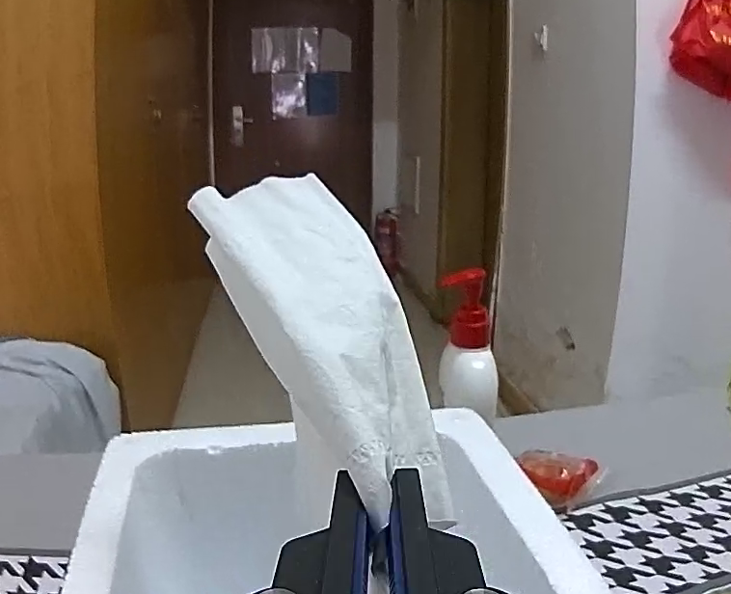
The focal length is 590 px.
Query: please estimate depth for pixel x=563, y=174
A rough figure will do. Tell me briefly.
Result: Pixel x=563, y=174 sits about 1.7 meters away.
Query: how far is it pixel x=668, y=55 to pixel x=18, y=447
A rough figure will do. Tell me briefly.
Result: Close to 1.7 meters.
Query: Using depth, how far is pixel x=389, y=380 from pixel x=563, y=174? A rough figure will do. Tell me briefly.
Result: Best guess: 1.7 meters.
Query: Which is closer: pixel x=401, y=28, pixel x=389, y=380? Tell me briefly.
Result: Pixel x=389, y=380 is nearer the lens.
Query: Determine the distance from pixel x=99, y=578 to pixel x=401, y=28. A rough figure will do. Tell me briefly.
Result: My estimate is 3.9 meters.
